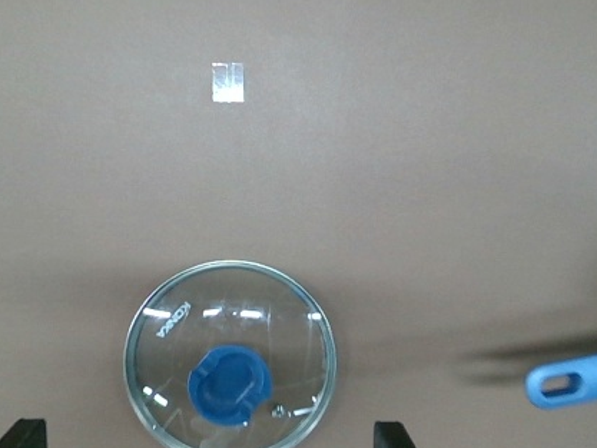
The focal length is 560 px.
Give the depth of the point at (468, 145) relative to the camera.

45.6 cm

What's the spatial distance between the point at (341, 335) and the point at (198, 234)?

14.2 cm

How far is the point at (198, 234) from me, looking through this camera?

43.9 cm

